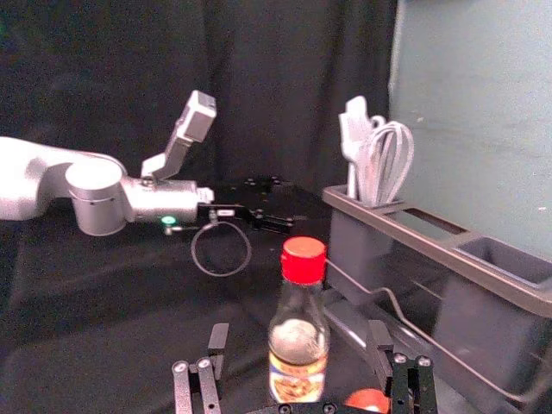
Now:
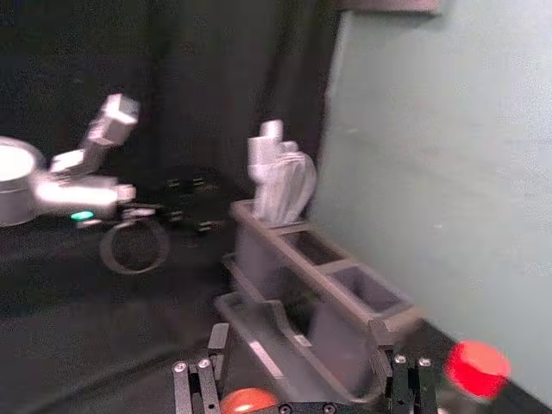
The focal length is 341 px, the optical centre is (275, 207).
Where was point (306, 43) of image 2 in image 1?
[362, 36]
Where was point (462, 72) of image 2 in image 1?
out of view
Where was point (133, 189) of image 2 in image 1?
[211, 192]
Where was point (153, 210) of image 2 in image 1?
[237, 210]
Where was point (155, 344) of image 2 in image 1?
[256, 346]
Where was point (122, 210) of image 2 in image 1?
[205, 213]
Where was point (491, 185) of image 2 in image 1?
out of view
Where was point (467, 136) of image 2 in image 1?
out of view
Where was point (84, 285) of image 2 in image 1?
[176, 291]
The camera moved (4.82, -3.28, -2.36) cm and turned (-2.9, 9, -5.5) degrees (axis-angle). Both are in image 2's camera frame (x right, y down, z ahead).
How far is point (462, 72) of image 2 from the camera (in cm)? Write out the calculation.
Same point in image 1: out of view, so can't triangulate
Estimated depth ≈ 71.4 cm
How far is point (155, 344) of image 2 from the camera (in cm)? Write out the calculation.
Same point in image 1: (256, 346)
Lens distortion: small
Corrected for the turn = (256, 346) rotated by (2.9, -9, 5.5) degrees = (190, 324)
Parallax in x = 190 − 155 = 35 px
Pixels from centre = 190 − 275 = -85 px
Depth = (focal length × move right − pixels from centre × move ahead) / parallax = (341 × 4.82 − (-85) × (-2.36)) / 35 = (1643.62 − 200.6) / 35 = 1443.02 / 35 = 41.2 cm
